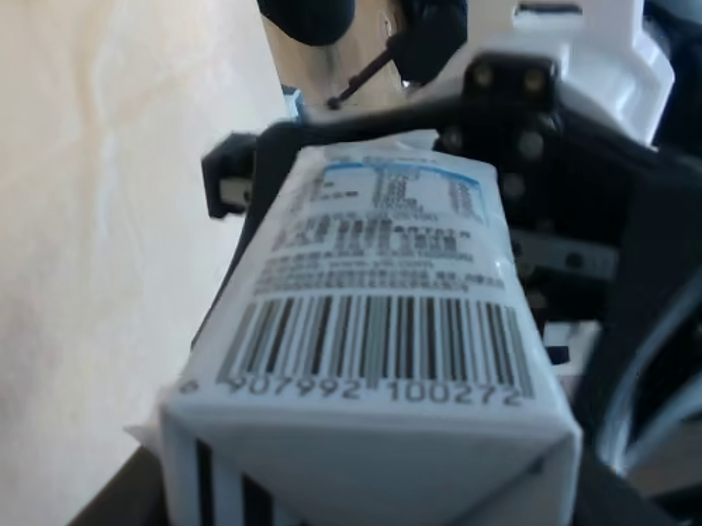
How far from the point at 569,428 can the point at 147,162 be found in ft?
1.46

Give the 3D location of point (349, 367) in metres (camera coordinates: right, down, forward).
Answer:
(0.000, 0.010, 0.084)

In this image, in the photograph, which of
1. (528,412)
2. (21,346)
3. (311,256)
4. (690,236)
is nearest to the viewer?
(528,412)

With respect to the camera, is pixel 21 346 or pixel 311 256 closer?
pixel 311 256

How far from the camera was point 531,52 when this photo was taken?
0.18 metres

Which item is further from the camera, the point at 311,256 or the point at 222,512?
the point at 311,256

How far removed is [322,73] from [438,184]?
292.1 centimetres

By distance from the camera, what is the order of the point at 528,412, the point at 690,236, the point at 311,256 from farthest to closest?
the point at 690,236 → the point at 311,256 → the point at 528,412

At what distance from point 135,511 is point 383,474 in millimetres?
25

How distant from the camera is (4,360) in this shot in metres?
0.35

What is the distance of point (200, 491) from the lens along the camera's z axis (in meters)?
0.08

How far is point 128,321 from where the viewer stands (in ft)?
1.47

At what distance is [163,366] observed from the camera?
0.47m

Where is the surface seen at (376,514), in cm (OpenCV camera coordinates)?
(0.2, 2.4, 8.2)

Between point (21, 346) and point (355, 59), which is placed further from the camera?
point (355, 59)

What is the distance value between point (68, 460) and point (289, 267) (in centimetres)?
31.2

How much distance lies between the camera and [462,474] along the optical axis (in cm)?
7.9

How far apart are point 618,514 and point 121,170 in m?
0.42

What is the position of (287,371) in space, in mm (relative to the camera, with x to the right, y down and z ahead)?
(-6, 11, 84)

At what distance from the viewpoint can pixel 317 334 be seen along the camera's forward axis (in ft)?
0.29

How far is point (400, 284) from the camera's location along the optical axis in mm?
99

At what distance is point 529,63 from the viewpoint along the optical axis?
182mm

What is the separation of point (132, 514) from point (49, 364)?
1.035ft
